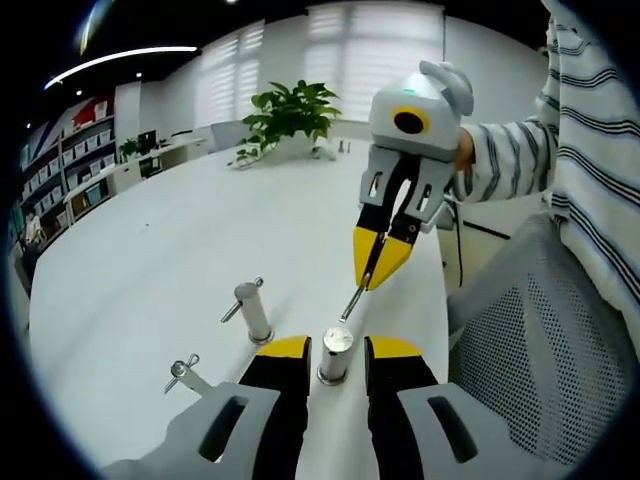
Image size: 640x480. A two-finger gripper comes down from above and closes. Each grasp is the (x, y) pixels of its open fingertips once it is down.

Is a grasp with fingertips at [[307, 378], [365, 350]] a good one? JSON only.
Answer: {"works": true}

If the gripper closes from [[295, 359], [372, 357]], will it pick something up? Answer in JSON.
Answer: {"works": true}

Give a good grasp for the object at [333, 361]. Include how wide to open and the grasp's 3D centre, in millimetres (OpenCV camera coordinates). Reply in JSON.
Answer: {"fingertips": [[307, 354], [361, 363]], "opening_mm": 41, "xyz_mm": [0, 85, 141]}

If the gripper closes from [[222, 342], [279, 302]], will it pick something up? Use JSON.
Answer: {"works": true}

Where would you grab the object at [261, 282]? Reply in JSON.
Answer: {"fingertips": [[217, 319], [289, 312]]}

